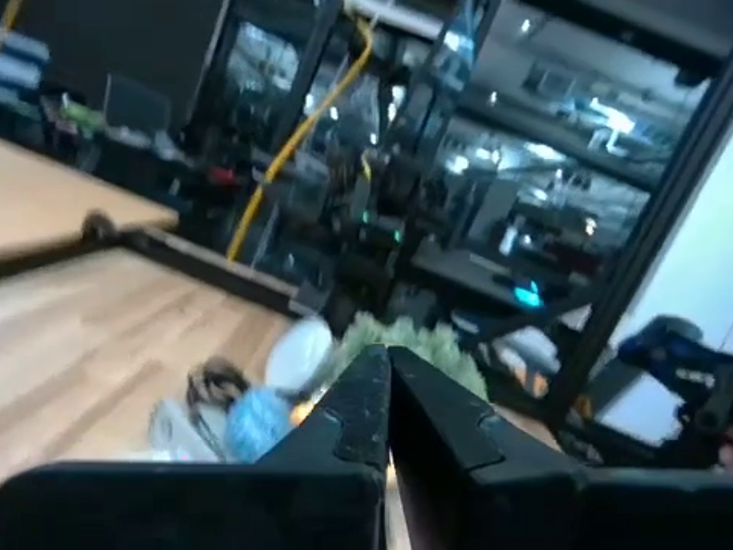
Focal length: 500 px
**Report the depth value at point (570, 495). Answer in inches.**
1.5

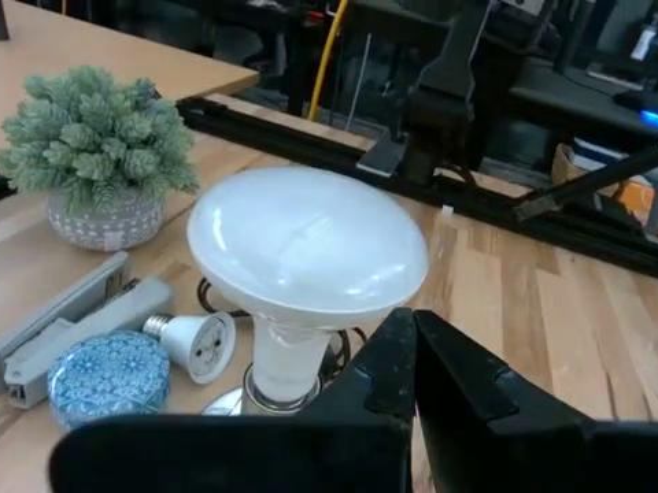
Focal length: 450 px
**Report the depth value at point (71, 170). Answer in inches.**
13.3

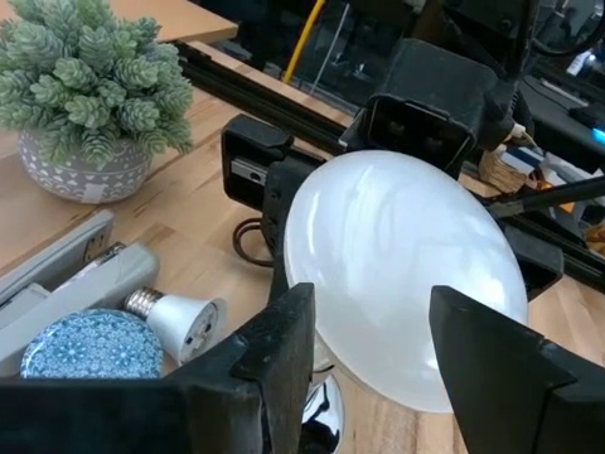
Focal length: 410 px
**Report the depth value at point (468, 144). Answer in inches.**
6.9

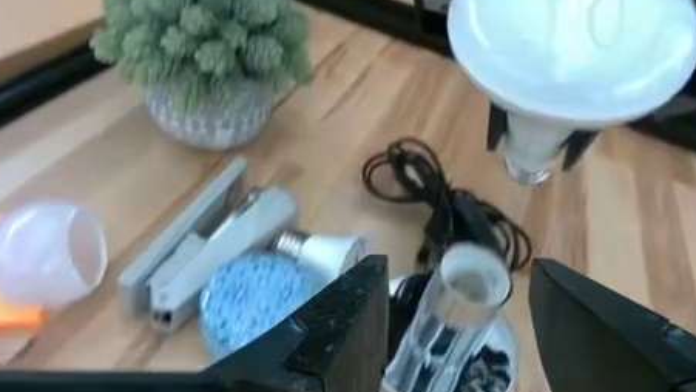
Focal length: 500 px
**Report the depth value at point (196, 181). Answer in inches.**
14.7

